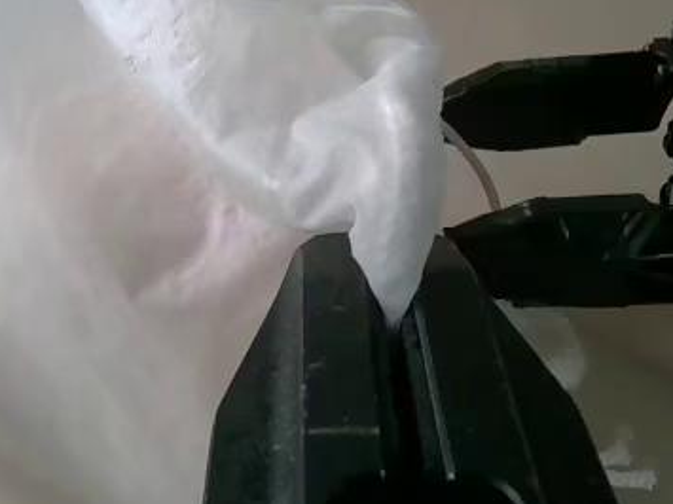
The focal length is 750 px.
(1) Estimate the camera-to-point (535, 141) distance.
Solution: 8.6 inches
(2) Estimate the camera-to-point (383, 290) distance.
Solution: 2.9 inches
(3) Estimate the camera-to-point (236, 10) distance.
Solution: 4.1 inches
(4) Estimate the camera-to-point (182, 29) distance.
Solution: 4.2 inches
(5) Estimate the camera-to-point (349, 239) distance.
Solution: 3.1 inches
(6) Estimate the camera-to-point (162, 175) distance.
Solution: 4.7 inches
